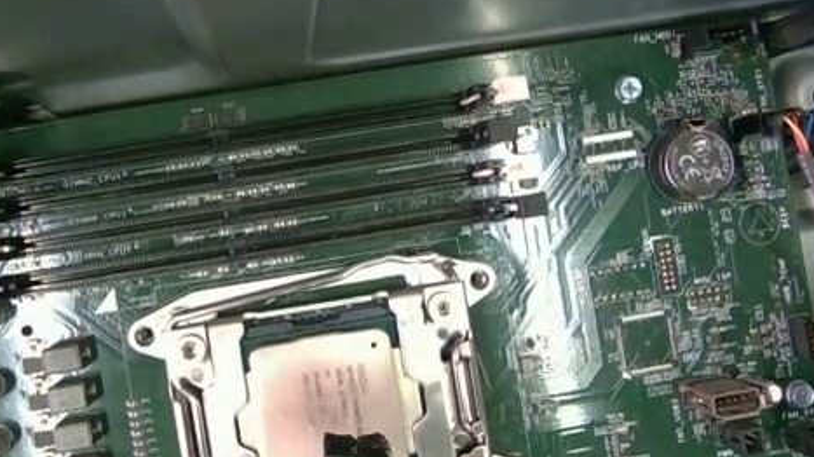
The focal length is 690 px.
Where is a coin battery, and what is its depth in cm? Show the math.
Position in the image: (696, 156)
Opposite edges: (647, 160), (734, 160)
Span in the image = 734 - 647 = 87 px
True span ≈ 2.4 cm
Distance from the camera = focal length * true span / span in the image = 690 * 2.4 / 87 = 19.0 cm
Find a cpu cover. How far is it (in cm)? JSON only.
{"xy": [318, 316], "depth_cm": 18.7}
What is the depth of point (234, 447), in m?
0.18
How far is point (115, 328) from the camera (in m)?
0.19
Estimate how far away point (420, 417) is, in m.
0.19
